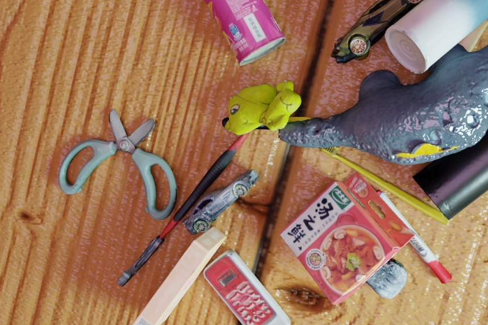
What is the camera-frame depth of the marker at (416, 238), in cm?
68.9
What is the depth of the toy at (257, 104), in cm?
68.9
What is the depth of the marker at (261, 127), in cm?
71.0
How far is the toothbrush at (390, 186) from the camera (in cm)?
68.9
